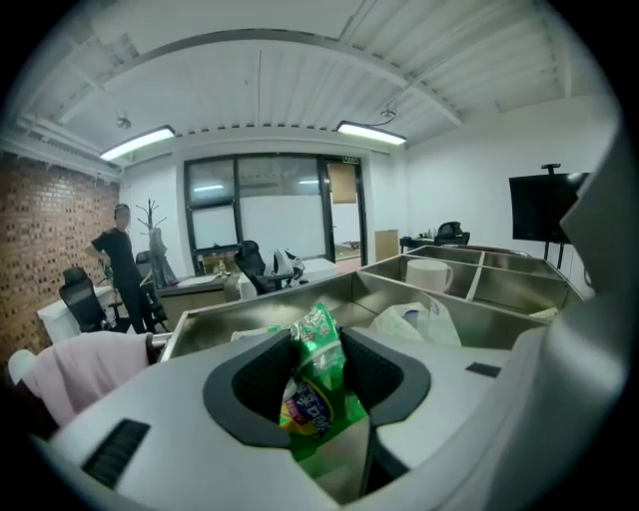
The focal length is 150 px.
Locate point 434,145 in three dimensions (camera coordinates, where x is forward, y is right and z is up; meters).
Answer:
(2.430, 2.573, 2.400)

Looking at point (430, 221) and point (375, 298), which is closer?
point (375, 298)

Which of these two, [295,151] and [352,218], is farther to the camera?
[352,218]

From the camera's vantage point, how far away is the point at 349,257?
11.768 ft

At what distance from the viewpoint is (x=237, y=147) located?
7.263ft

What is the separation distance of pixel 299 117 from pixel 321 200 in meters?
1.645

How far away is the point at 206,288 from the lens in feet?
4.222

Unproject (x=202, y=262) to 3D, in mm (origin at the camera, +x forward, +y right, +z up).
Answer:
(1632, -1468, -124)

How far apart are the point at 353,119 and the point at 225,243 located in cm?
325.9

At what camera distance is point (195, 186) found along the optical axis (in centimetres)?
220.5

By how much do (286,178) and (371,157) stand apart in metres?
2.143

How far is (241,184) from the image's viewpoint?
8.290 feet

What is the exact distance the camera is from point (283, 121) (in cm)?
205.8

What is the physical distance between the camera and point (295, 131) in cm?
231.5

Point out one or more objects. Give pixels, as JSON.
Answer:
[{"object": "crinkled green snack packet", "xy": [314, 384]}]

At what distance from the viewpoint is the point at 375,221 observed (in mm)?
3424

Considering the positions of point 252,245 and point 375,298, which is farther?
point 252,245

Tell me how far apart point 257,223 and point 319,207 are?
4.287 feet
